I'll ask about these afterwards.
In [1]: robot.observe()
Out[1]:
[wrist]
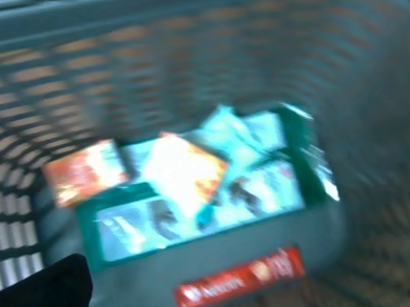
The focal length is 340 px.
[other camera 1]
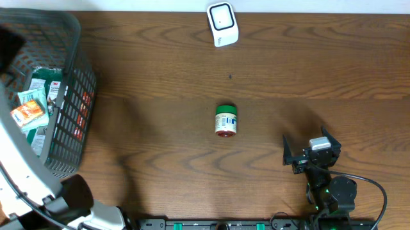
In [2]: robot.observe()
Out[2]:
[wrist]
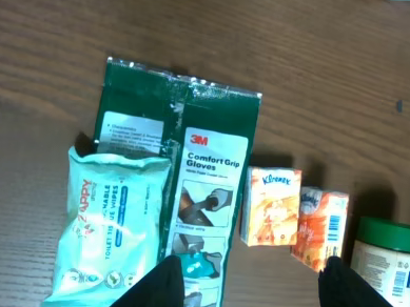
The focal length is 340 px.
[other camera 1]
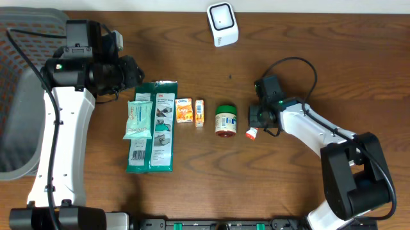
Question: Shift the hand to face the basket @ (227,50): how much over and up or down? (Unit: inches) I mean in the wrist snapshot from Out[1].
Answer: Left 0.8in, then up 0.9in.

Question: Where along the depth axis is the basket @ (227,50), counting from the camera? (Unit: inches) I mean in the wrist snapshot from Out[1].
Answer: About 12.2in.

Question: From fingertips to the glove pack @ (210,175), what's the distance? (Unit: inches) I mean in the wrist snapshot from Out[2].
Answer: About 8.6in.

